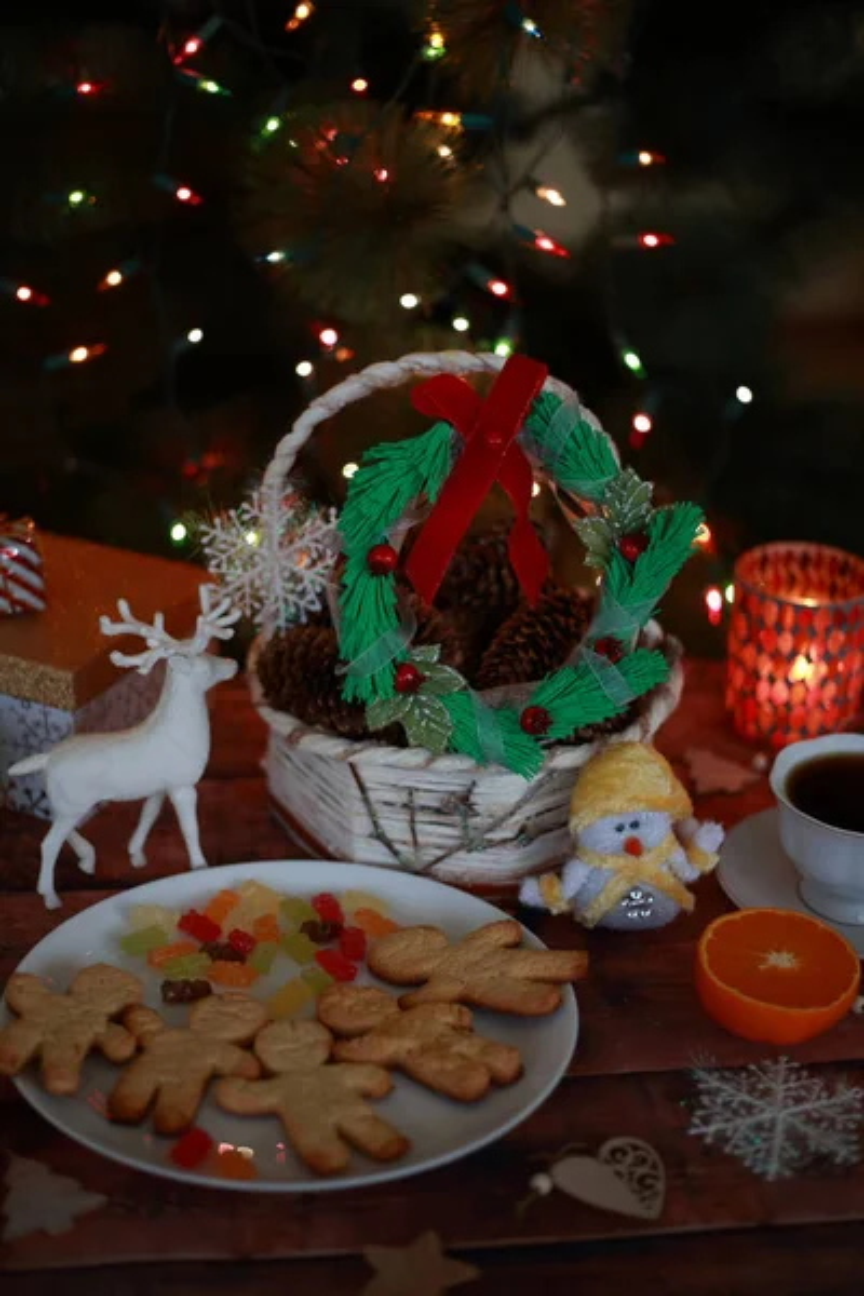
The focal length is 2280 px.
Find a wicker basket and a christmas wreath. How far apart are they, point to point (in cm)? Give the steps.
Wicker basket: at (417, 780), depth ≈ 112.1 cm
Christmas wreath: at (443, 517), depth ≈ 108.6 cm
Difference in the image plane ≈ 12.8 cm
Depth difference = 112.1 - 108.6 = 3.5 cm
Straight-line distance = √(difference in the image plane² + depth difference²) = √(12.8² + 3.5²) = 13.3 cm
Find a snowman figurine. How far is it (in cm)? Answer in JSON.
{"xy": [627, 845], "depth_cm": 109.0}
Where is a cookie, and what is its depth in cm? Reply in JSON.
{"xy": [476, 968], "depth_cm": 105.1}
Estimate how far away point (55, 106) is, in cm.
127.8
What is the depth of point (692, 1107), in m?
1.009
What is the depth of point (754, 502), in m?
1.397
